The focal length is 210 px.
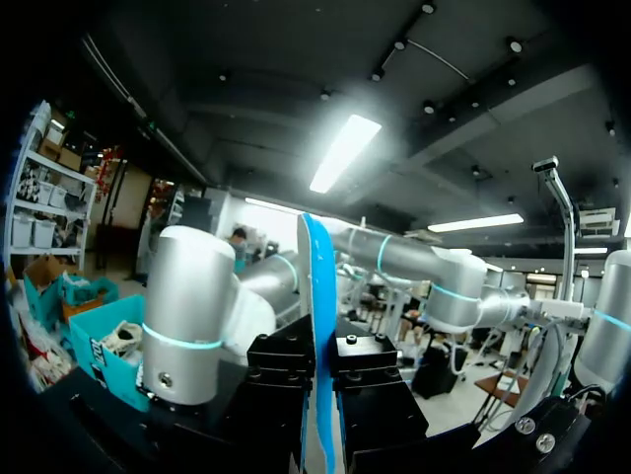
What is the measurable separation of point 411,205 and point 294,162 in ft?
8.157

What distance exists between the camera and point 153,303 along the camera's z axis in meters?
0.152

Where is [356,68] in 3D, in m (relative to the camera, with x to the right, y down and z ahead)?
(0.342, -1.677, 1.476)

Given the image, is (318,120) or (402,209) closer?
(318,120)

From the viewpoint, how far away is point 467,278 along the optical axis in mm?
366

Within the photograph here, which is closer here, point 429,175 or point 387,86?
point 387,86

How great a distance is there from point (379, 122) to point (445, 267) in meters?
1.614

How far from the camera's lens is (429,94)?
1.477 meters

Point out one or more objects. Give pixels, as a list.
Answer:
- insole (317, 297)

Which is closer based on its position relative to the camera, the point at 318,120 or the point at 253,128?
the point at 318,120

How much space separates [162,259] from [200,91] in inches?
125.53

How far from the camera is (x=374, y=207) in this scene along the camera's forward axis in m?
4.729

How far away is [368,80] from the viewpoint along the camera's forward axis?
5.216 ft

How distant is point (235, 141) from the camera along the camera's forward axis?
3.219 m

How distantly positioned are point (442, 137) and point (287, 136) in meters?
2.171

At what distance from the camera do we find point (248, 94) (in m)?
2.068

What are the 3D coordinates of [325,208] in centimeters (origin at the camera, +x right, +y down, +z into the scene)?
(10.8, -74.1, 458.8)

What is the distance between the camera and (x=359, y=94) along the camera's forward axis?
1.814m
